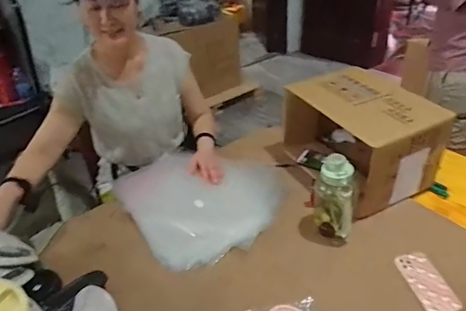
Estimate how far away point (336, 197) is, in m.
0.918
